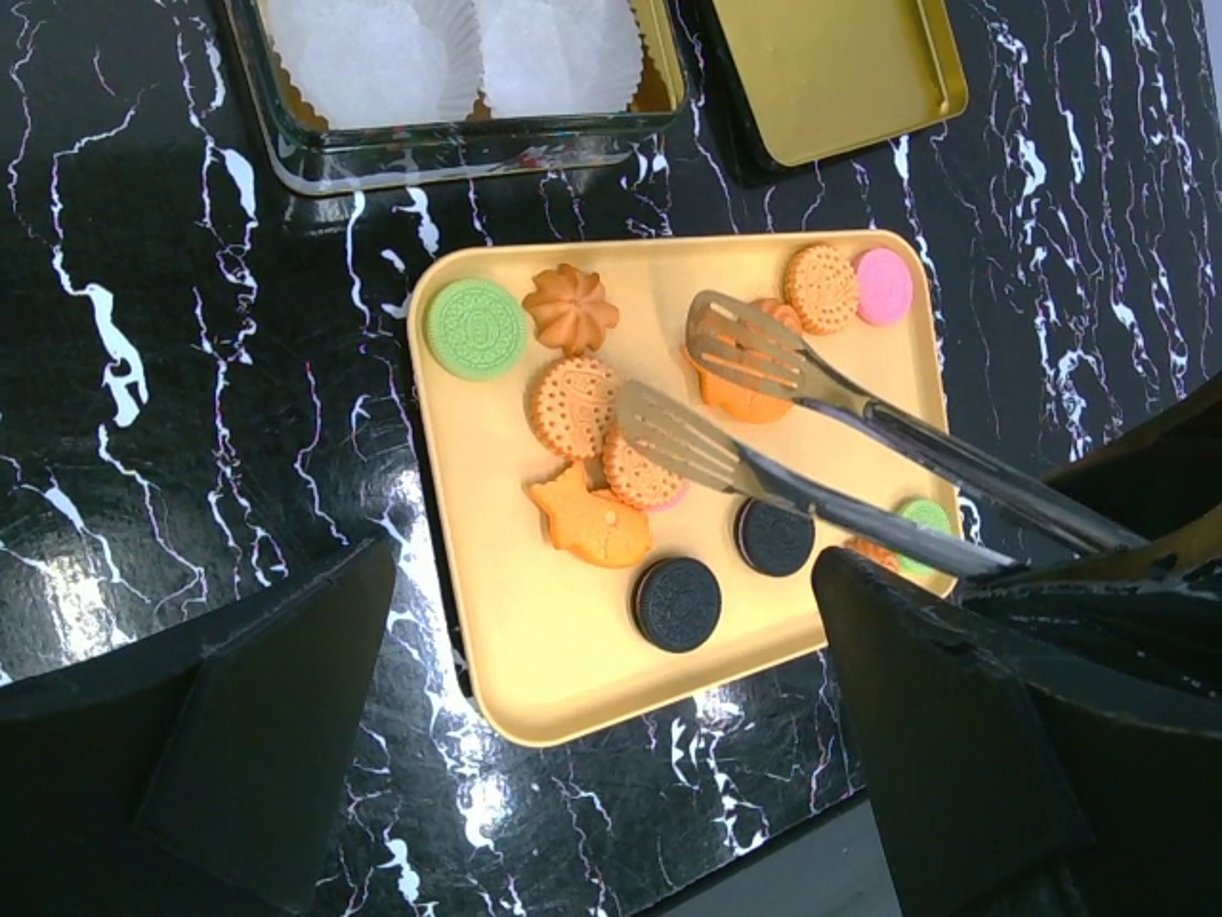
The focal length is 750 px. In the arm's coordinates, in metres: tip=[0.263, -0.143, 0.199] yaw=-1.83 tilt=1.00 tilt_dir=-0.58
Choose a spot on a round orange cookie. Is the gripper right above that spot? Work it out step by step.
Round orange cookie: pixel (575, 392)
Where the gripper would land: (411, 532)
Error right in the picture: about 0.069 m
Error up in the picture: about 0.065 m
Picture right, in the arm's axes = (cos(yaw), sin(yaw)) = (cos(-1.83), sin(-1.83)) = (-0.256, -0.967)
Picture up, in the arm's axes = (-sin(yaw), cos(yaw)) = (0.967, -0.256)
Move = error right * picture right + error up * picture up = 0.069 * (-0.256, -0.967) + 0.065 * (0.967, -0.256) = (0.045, -0.083) m
New position = tip + move = (0.263, -0.143) + (0.045, -0.083) = (0.308, -0.226) m
Distance to move = sqrt(0.045^2 + (-0.083)^2) = 0.094 m
Lined up (within 0.02 m)? 0.094 >= 0.02, so no
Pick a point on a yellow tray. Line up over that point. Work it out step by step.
Yellow tray: pixel (562, 663)
Where the gripper would land: (411, 532)
Error right in the picture: about 0.071 m
Error up in the picture: about -0.060 m
Picture right, in the arm's axes = (cos(yaw), sin(yaw)) = (cos(-1.83), sin(-1.83)) = (-0.256, -0.967)
Picture up, in the arm's axes = (-sin(yaw), cos(yaw)) = (0.967, -0.256)
Move = error right * picture right + error up * picture up = 0.071 * (-0.256, -0.967) + (-0.060) * (0.967, -0.256) = (-0.076, -0.053) m
New position = tip + move = (0.263, -0.143) + (-0.076, -0.053) = (0.187, -0.196) m
Distance to move = sqrt((-0.076)^2 + (-0.053)^2) = 0.093 m
Already lined up (within 0.02 m)? 0.093 >= 0.02, so no
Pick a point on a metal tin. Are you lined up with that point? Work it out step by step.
Metal tin: pixel (316, 161)
Where the gripper would land: (411, 532)
Error right in the picture: about -0.046 m
Error up in the picture: about 0.142 m
Picture right, in the arm's axes = (cos(yaw), sin(yaw)) = (cos(-1.83), sin(-1.83)) = (-0.256, -0.967)
Picture up, in the arm's axes = (-sin(yaw), cos(yaw)) = (0.967, -0.256)
Move = error right * picture right + error up * picture up = -0.046 * (-0.256, -0.967) + 0.142 * (0.967, -0.256) = (0.149, 0.008) m
New position = tip + move = (0.263, -0.143) + (0.149, 0.008) = (0.412, -0.135) m
Distance to move = sqrt(0.149^2 + 0.008^2) = 0.149 m
Lined up (within 0.02 m)? 0.149 >= 0.02, so no
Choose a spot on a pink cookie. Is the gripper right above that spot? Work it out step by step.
Pink cookie: pixel (884, 277)
Where the gripper would land: (411, 532)
Error right in the picture: about 0.262 m
Error up in the picture: about 0.148 m
Picture right, in the arm's axes = (cos(yaw), sin(yaw)) = (cos(-1.83), sin(-1.83)) = (-0.256, -0.967)
Picture up, in the arm's axes = (-sin(yaw), cos(yaw)) = (0.967, -0.256)
Move = error right * picture right + error up * picture up = 0.262 * (-0.256, -0.967) + 0.148 * (0.967, -0.256) = (0.076, -0.291) m
New position = tip + move = (0.263, -0.143) + (0.076, -0.291) = (0.339, -0.434) m
Distance to move = sqrt(0.076^2 + (-0.291)^2) = 0.301 m
Lined up (within 0.02 m)? 0.301 >= 0.02, so no
